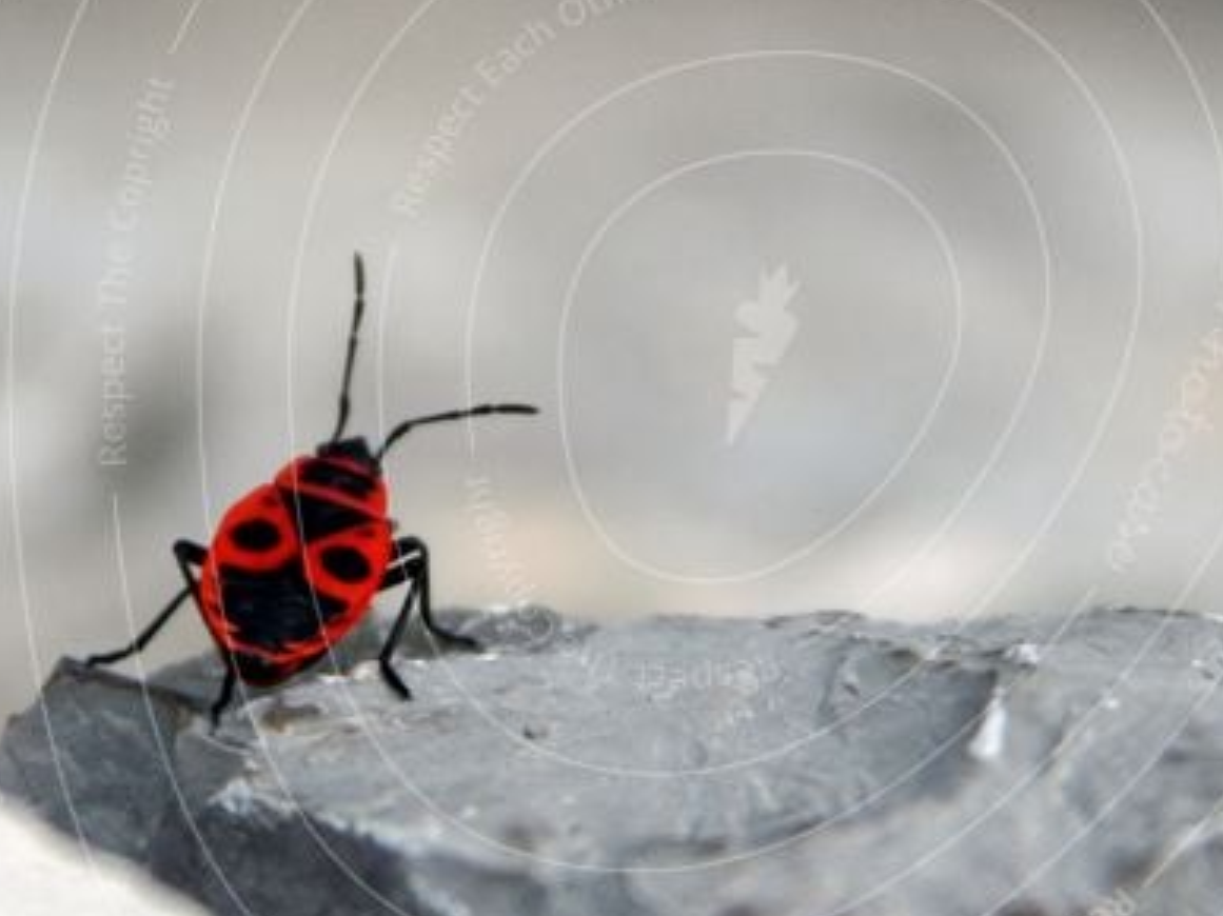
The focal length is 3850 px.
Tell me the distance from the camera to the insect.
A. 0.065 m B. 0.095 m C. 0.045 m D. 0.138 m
D.
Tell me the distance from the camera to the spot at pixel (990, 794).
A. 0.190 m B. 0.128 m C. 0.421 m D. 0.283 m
B.
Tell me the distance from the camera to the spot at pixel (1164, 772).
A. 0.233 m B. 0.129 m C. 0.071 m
B.
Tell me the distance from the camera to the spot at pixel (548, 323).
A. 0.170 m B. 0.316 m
A.
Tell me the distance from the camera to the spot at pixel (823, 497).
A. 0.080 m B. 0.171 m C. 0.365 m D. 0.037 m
B.
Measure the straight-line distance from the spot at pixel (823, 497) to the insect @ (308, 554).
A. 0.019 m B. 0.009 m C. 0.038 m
C.
